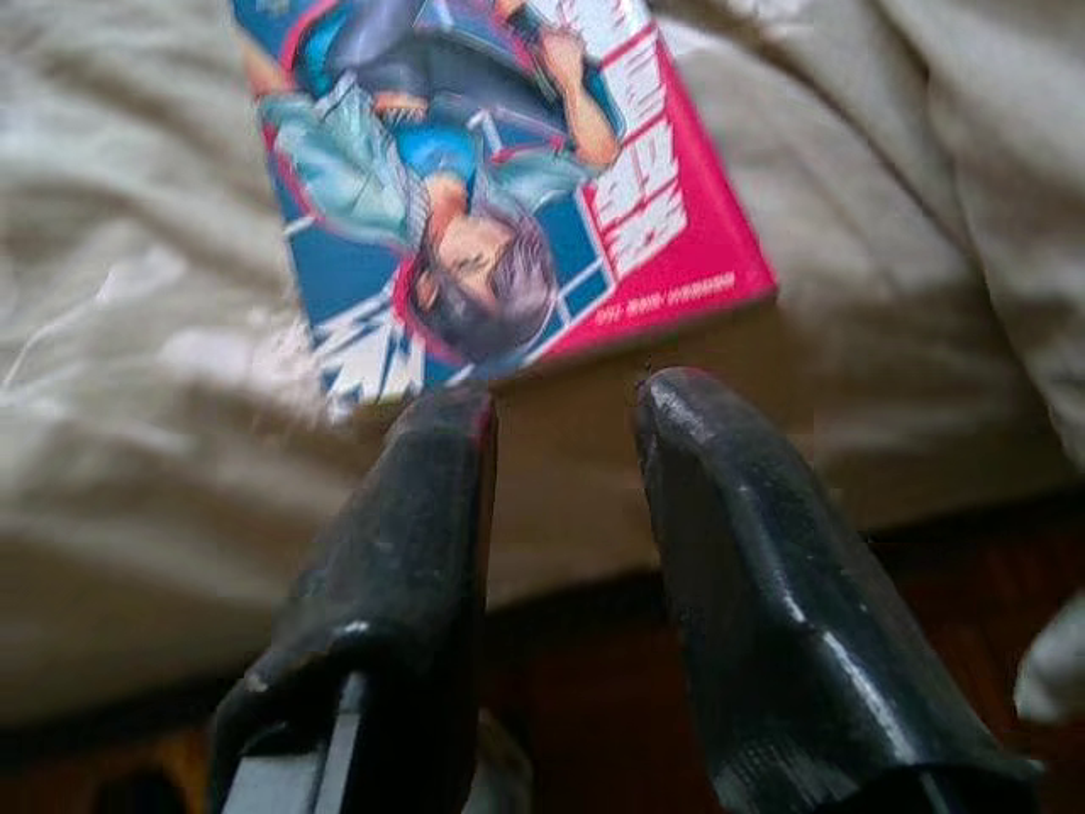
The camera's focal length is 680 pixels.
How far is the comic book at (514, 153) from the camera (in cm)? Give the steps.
Actual span ≈ 14.3 cm
Opposite edges: (282, 208), (693, 111)
Span in pixels = √((693 − 282)² + (208 − 111)²) = 422 px
Distance = focal length × actual span / span in pixels = 680 × 14.3 / 422 = 23.0 cm
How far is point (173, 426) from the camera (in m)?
0.223
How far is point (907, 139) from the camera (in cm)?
22.8
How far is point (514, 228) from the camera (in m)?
0.219
